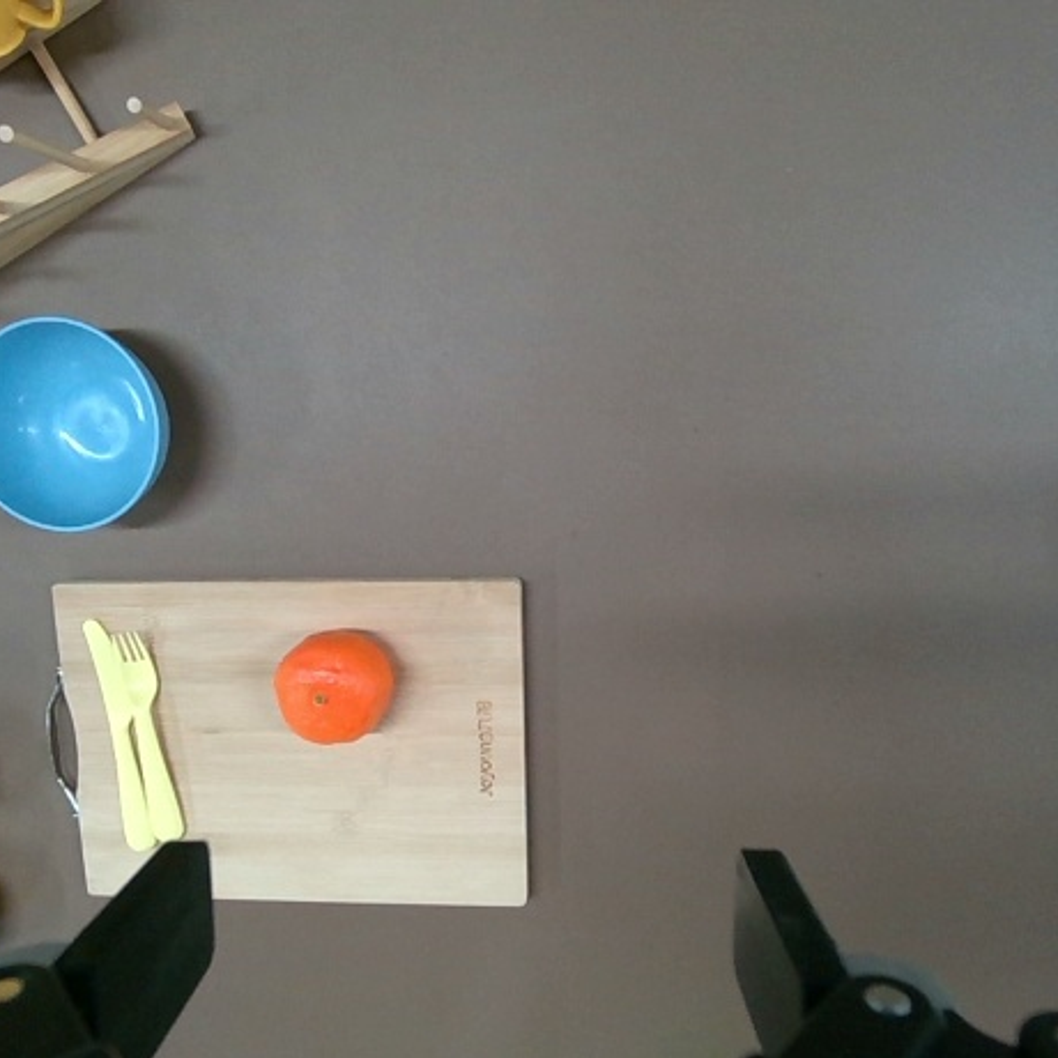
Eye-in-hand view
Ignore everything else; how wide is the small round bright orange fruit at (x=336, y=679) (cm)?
7.6 centimeters
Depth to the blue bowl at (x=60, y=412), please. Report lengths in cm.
59.7 centimeters
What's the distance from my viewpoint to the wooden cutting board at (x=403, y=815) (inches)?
25.0 inches
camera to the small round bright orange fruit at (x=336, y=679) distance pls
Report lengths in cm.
56.1 centimeters
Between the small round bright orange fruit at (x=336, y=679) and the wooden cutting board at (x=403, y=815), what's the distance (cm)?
13.3 centimeters
